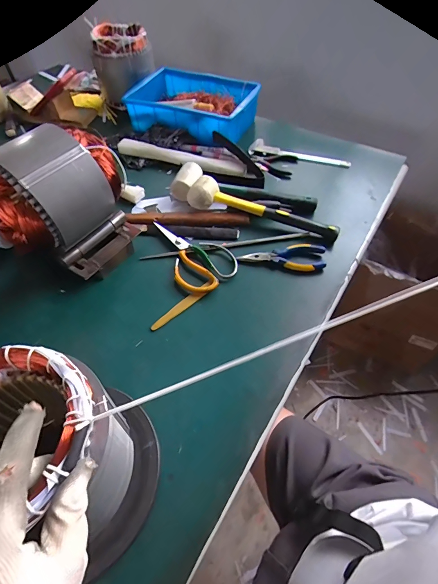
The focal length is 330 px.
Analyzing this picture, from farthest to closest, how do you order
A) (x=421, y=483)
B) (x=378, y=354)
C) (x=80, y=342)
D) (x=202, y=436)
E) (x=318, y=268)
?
1. (x=378, y=354)
2. (x=421, y=483)
3. (x=318, y=268)
4. (x=80, y=342)
5. (x=202, y=436)

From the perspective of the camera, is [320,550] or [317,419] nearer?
[320,550]

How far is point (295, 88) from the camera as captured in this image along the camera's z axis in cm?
112.1

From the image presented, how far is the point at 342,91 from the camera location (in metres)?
0.859

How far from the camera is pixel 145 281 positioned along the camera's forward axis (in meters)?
0.545

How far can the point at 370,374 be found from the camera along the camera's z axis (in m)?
1.295

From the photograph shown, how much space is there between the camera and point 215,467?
381mm

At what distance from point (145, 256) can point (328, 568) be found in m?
0.498

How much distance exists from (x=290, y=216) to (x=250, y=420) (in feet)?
1.222

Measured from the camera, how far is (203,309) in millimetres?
514

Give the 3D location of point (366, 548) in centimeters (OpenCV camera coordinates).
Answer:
(16.6, 29.0, 37.0)

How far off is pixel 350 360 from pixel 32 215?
121.0 centimetres

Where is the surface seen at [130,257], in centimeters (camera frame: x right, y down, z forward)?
(-15.7, -6.1, 58.1)

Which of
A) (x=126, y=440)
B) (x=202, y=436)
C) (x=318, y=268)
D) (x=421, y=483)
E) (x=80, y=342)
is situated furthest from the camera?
(x=421, y=483)

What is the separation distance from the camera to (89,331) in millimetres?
483

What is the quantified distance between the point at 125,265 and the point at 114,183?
13.8 cm

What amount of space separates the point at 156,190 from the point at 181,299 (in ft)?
1.051

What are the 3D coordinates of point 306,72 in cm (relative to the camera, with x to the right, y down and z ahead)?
(27.0, -67.8, 101.3)

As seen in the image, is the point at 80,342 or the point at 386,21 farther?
the point at 386,21

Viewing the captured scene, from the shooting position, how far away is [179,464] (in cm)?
37.9

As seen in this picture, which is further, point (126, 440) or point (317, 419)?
point (317, 419)

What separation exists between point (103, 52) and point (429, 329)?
4.041ft

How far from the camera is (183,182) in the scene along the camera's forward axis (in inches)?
25.39
